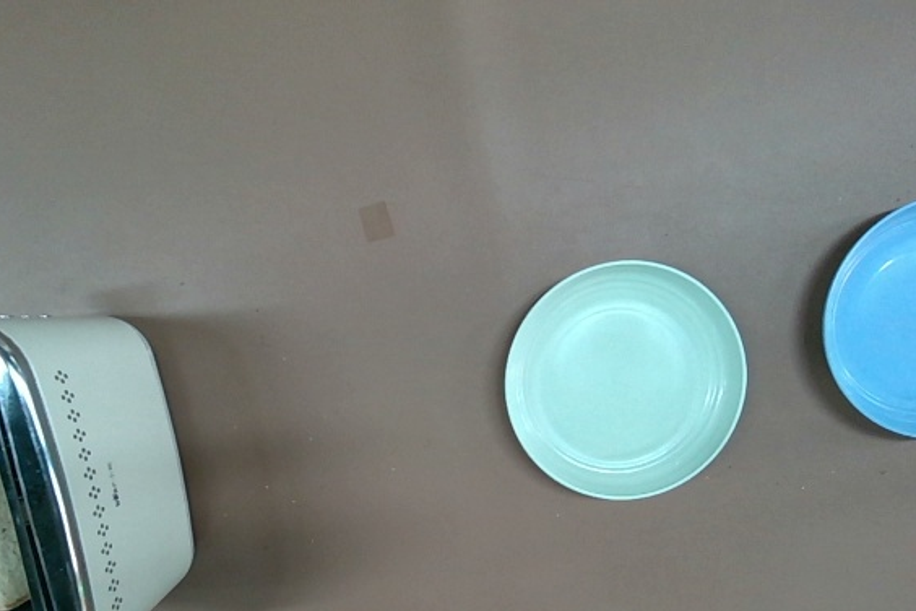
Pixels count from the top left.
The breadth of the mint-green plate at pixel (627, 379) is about 201 millimeters.
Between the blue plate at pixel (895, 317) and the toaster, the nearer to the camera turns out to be the toaster.
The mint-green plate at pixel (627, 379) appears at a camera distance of 536 millimeters.
